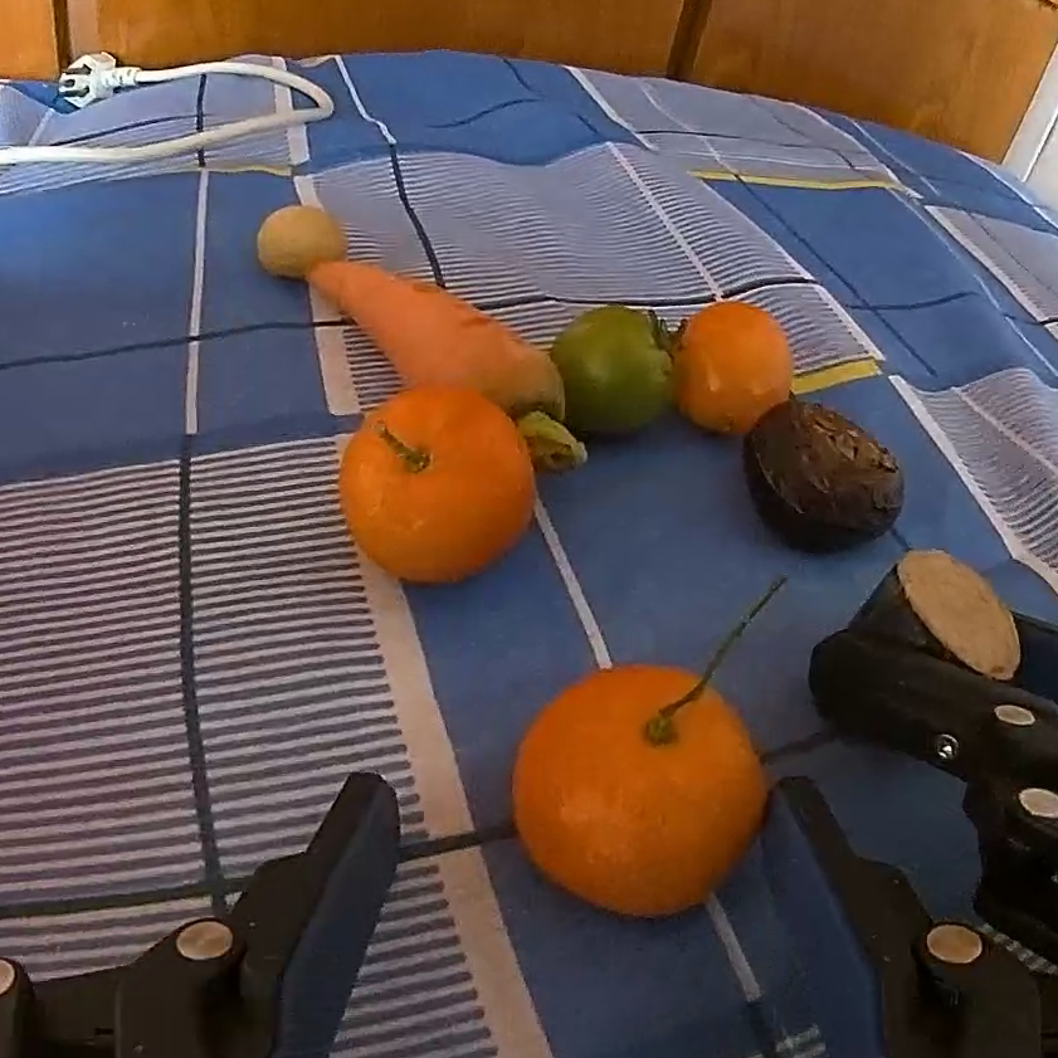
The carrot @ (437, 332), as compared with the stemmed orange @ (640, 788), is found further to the left in the image.
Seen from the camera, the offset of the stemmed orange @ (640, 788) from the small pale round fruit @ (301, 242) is 9 cm to the right, 13 cm down and 10 cm back.
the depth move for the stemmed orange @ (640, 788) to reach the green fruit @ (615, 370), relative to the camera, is farther
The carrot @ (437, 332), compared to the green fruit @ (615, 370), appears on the left side in the image.
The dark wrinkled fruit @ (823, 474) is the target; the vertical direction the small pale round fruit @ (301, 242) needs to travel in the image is down.
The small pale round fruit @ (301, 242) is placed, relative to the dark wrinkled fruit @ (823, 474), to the left in this shot.
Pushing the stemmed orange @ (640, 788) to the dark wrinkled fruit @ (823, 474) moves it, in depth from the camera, farther
